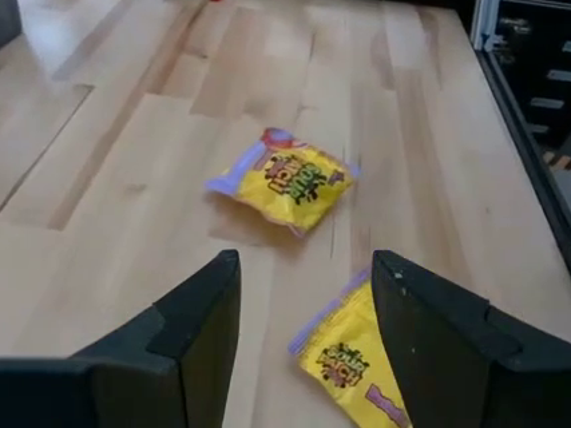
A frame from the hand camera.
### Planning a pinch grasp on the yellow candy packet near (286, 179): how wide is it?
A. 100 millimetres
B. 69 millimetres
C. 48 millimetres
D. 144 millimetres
B.

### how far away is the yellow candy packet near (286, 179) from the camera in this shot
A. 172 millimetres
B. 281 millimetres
B.

